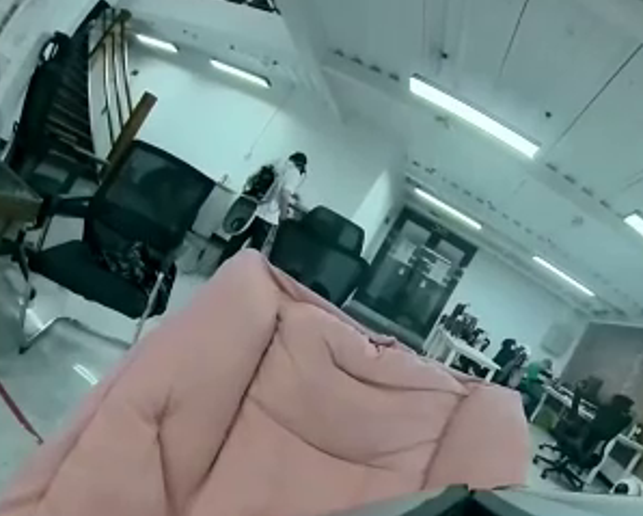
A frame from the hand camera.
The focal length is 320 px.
- Compute the depth of the point at (184, 175) in camera coordinates.
- About 1.77 m.
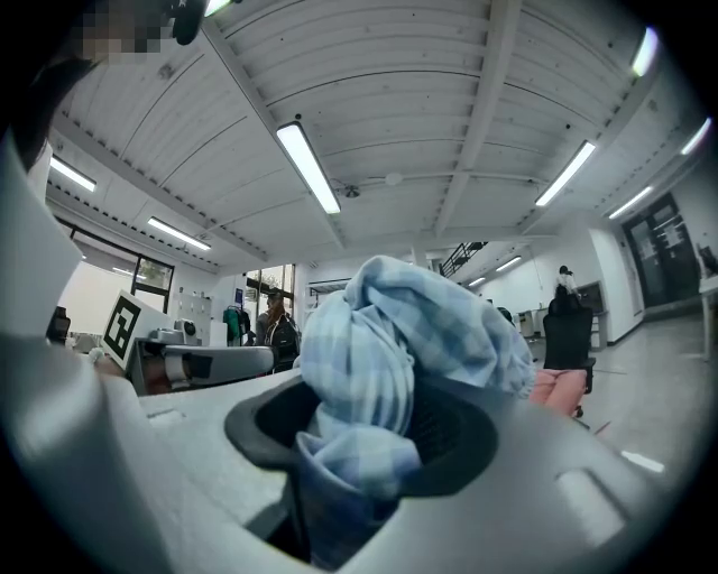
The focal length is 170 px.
- Compute the depth of the point at (448, 183) in camera coordinates.
- About 2.04 m.
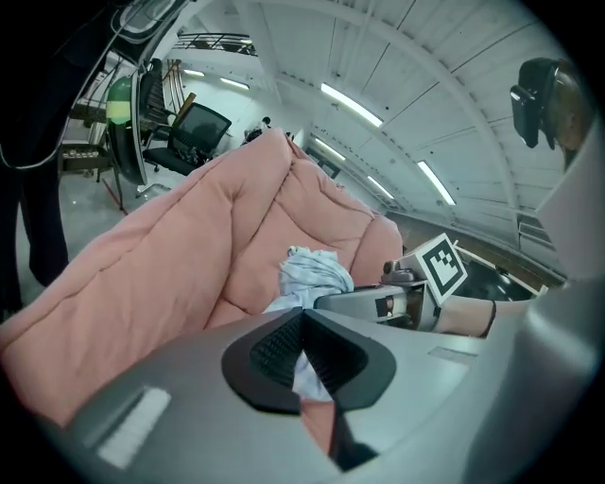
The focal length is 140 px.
- Compute the depth of the point at (402, 318) in camera coordinates.
- About 0.14 m.
